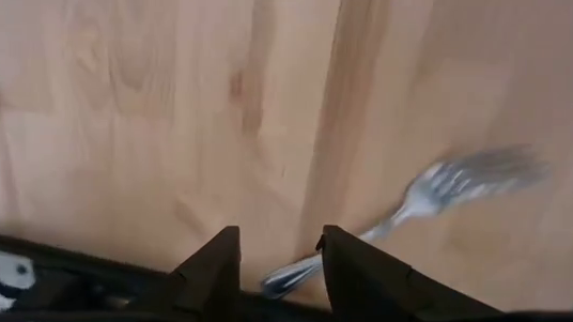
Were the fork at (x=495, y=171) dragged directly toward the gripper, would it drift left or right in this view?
left
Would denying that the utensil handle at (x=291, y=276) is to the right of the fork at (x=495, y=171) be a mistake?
no
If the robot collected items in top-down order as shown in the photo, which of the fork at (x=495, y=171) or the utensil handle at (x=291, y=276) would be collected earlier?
the fork
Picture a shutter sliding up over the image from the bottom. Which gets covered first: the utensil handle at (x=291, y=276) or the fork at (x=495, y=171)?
the utensil handle
